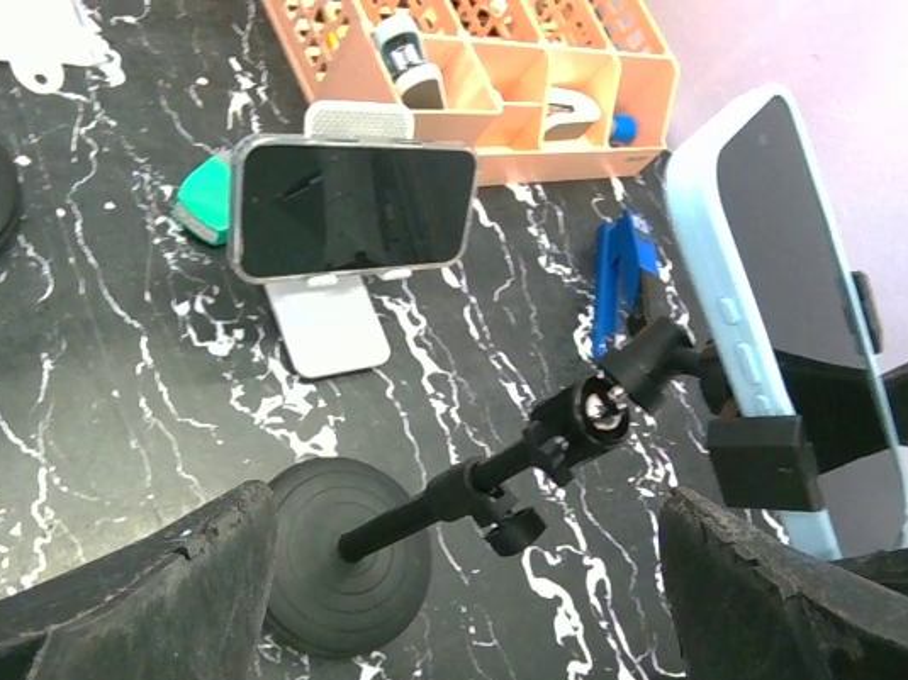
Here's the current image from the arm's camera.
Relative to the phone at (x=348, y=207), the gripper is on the right.
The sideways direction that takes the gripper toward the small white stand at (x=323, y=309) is left.
